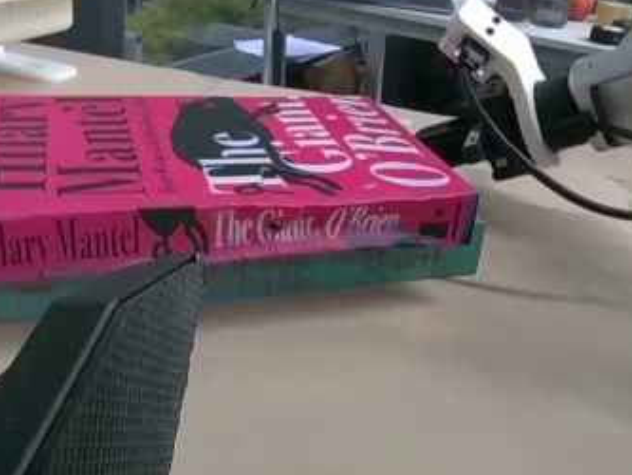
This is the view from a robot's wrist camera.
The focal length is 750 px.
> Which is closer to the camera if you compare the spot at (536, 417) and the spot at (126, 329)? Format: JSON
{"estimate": "spot at (126, 329)"}
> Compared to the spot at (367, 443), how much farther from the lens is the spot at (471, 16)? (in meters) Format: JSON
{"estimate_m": 0.158}
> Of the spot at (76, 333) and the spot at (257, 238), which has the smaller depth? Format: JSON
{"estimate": "spot at (76, 333)"}
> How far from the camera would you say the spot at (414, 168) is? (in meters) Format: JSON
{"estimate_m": 0.379}
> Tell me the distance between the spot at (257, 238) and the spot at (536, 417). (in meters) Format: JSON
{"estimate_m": 0.140}
